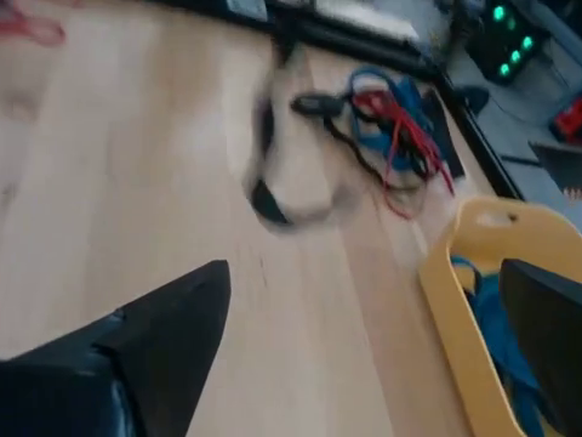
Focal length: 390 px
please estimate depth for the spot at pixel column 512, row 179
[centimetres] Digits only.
46.9

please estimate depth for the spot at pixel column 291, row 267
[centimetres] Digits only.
30.5

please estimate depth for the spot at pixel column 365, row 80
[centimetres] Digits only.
52.6

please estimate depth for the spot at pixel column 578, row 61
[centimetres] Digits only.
268.6

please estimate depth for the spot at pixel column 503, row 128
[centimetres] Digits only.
266.8

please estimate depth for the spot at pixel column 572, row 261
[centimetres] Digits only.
32.7

